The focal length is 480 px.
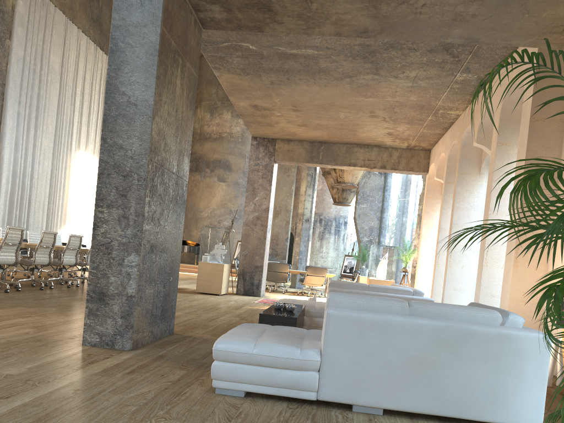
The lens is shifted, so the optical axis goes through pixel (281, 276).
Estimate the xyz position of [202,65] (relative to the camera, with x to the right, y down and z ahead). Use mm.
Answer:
(-4244, -11337, 25991)

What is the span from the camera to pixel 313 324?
6.29 m

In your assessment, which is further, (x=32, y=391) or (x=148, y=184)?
(x=148, y=184)

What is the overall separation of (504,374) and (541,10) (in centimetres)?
326

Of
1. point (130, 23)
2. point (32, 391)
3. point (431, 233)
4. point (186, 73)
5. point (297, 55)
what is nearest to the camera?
point (32, 391)

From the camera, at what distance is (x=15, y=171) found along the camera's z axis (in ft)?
49.4

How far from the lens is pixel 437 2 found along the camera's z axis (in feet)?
13.8

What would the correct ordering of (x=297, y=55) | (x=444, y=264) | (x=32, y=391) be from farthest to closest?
(x=444, y=264), (x=297, y=55), (x=32, y=391)

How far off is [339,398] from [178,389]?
1.03m

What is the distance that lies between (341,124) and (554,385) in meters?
7.03

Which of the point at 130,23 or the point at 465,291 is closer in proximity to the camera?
the point at 130,23

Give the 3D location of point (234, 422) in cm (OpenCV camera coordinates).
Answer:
(-25, 78, 259)

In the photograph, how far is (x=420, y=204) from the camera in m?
15.7

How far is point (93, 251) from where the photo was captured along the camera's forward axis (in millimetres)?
4144

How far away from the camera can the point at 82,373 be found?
3249 millimetres

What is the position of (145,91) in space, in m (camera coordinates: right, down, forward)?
(-1.15, -1.56, 4.07)

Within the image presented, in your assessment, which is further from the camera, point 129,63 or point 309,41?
point 309,41

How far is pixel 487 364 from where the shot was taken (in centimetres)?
291

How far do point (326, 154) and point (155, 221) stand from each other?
25.9 feet

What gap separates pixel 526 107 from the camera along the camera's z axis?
18.2 ft

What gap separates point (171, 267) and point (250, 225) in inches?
273

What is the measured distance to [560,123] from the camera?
17.7ft

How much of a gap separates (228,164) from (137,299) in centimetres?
2218
